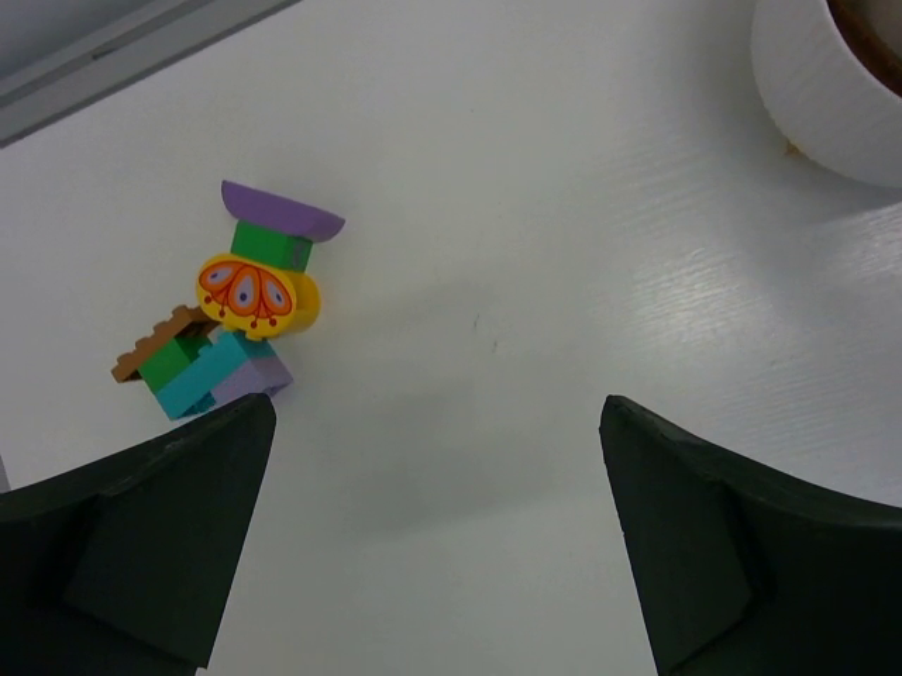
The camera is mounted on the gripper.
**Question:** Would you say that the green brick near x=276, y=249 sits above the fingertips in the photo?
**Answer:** Yes.

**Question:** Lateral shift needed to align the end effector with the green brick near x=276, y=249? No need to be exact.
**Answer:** 9 centimeters to the left.

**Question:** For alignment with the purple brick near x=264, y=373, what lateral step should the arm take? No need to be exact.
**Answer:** 10 centimeters to the left.

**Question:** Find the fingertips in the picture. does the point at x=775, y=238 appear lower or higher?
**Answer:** Higher.

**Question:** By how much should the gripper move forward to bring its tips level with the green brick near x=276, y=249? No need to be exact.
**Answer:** 15 centimeters.

